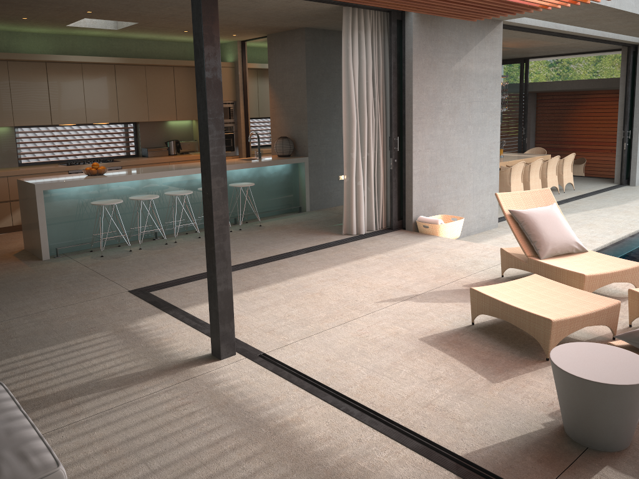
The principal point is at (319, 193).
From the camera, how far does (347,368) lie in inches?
142

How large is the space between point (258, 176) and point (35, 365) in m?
5.14

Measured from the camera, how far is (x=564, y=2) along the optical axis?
623 cm

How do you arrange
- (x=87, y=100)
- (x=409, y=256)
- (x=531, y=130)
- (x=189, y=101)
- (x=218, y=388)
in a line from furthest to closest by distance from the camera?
1. (x=531, y=130)
2. (x=189, y=101)
3. (x=87, y=100)
4. (x=409, y=256)
5. (x=218, y=388)

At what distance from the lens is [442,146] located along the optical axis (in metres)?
7.81

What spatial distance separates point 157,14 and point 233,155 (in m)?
3.64

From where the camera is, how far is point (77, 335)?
422 centimetres

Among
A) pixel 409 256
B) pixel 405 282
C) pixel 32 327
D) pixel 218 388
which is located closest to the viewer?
pixel 218 388

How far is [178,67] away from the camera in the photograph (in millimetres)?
9777

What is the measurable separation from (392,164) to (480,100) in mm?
1971

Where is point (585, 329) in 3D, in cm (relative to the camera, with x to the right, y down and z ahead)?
(200, 102, 415)

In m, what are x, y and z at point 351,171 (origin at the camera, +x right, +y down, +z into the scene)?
(0.42, -0.28, 7.21)

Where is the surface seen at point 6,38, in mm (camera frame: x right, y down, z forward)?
(-4713, -2324, 8305)

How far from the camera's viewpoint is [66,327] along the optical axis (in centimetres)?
438

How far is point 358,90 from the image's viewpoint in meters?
7.24

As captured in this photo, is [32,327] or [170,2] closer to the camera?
[32,327]

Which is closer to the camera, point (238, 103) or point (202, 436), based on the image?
point (202, 436)

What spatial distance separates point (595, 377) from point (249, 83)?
9.12m

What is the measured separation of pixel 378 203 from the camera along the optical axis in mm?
7607

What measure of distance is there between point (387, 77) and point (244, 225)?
2945 millimetres

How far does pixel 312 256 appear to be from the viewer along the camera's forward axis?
642 cm

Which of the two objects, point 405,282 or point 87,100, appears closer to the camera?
point 405,282

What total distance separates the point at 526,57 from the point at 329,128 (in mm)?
8628
